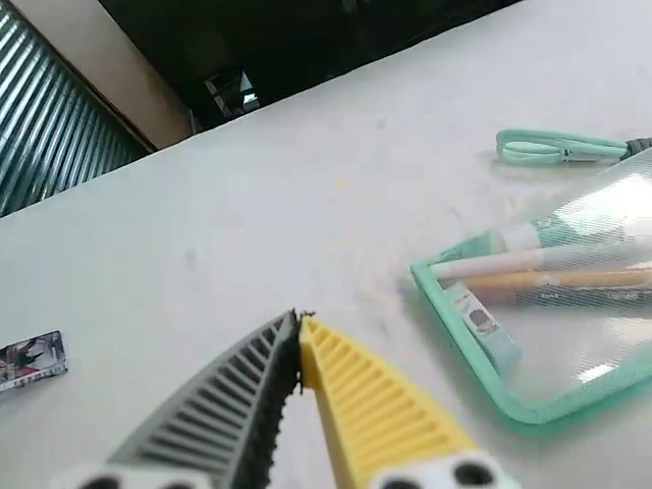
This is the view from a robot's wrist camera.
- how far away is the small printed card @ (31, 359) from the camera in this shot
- It's 405 millimeters away.
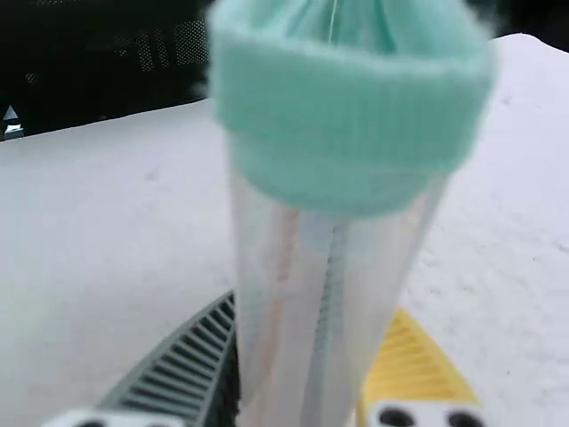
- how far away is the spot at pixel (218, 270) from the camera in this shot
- It's 305 millimeters away.
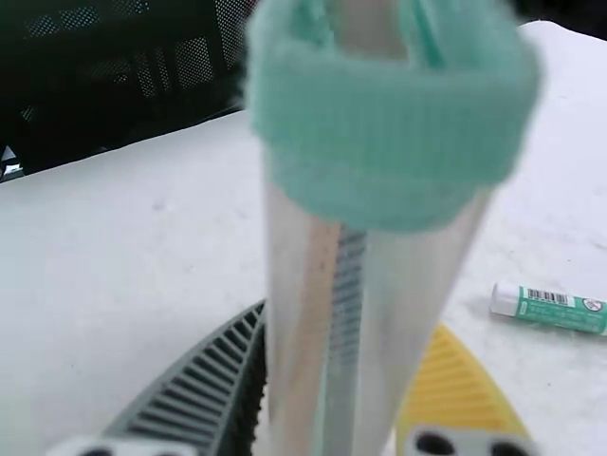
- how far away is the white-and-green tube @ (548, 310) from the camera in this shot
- It's 262 millimeters away.
